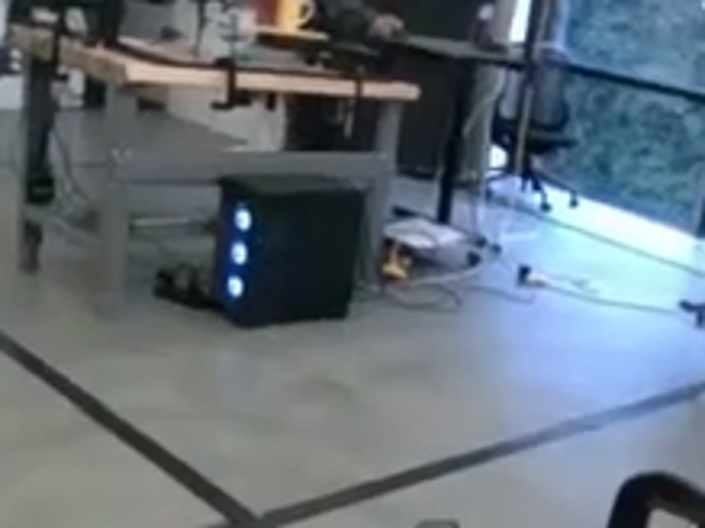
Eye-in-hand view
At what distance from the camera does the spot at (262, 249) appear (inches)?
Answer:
I'd estimate 147.0in.
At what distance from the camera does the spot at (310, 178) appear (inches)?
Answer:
I'd estimate 153.6in.
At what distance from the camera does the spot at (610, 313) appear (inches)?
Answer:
I'd estimate 178.8in.
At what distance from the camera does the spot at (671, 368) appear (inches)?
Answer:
I'd estimate 155.5in.
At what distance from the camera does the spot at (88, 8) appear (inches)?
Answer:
I'd estimate 147.8in.
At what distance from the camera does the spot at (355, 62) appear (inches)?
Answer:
I'd estimate 160.1in.
